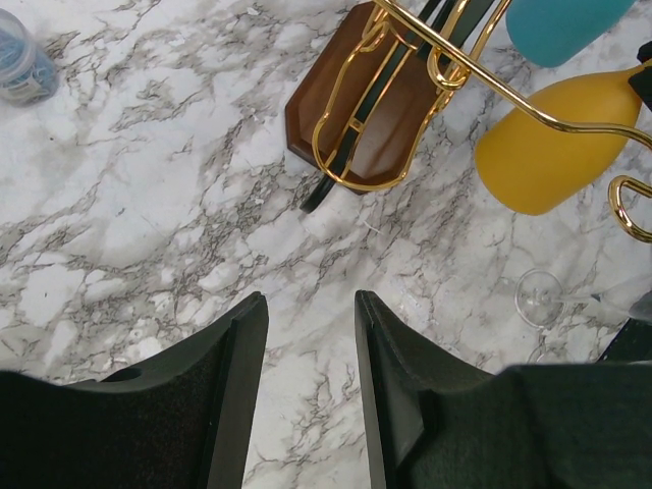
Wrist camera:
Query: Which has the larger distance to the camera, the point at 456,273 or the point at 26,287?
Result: the point at 456,273
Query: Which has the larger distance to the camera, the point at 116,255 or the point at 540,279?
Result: the point at 540,279
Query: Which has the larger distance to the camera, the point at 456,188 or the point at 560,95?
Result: the point at 456,188
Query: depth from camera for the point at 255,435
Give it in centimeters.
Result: 37.3 centimetres
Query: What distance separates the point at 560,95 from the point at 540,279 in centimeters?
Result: 26.1 centimetres
